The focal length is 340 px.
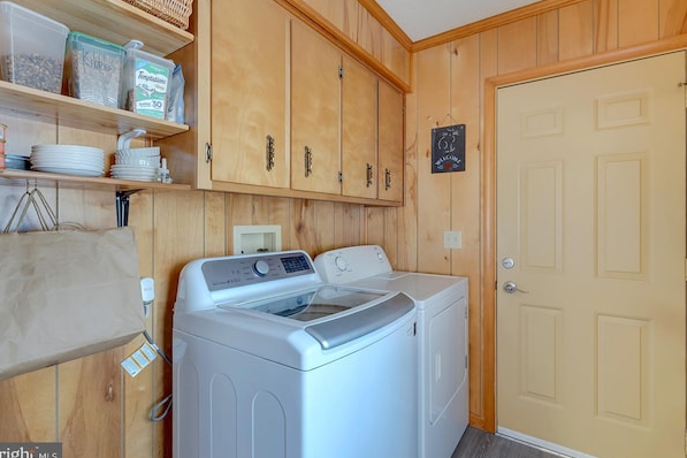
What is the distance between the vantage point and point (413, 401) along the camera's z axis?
1436 millimetres

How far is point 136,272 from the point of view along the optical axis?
105 centimetres

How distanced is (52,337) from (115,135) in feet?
2.23

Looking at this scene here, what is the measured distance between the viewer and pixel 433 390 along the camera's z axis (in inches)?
62.7

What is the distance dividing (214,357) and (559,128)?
2.06 m

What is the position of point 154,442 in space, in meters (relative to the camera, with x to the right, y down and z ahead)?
(-0.72, 0.82, 1.33)

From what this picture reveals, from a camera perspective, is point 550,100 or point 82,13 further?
point 550,100

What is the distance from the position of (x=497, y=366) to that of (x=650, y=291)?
2.94ft

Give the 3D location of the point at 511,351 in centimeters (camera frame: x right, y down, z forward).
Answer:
(102, 74, 205)

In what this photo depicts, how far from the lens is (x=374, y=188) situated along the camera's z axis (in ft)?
6.68

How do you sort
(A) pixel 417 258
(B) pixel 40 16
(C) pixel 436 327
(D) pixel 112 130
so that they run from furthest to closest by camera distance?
1. (A) pixel 417 258
2. (C) pixel 436 327
3. (D) pixel 112 130
4. (B) pixel 40 16

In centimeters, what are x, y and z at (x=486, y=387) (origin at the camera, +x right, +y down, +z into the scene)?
(89, 98, 211)

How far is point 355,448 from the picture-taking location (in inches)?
41.5

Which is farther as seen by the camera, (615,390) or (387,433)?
(615,390)

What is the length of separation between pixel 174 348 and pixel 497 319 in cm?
178

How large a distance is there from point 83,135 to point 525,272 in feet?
7.19

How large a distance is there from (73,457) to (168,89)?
120 centimetres

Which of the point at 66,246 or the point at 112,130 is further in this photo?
the point at 112,130

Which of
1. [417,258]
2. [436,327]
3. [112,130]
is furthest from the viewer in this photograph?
[417,258]

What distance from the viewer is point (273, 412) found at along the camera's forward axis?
959mm

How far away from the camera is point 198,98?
1079 mm

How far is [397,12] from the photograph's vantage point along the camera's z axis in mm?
1927

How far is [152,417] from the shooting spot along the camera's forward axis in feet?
4.32
